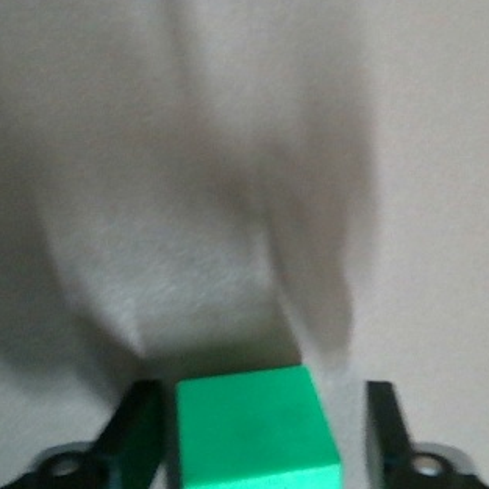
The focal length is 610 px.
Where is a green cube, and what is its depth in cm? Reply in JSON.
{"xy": [256, 446], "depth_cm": 13.0}
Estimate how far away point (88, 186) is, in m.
0.128
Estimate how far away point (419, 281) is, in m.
0.161
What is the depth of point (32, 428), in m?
0.147
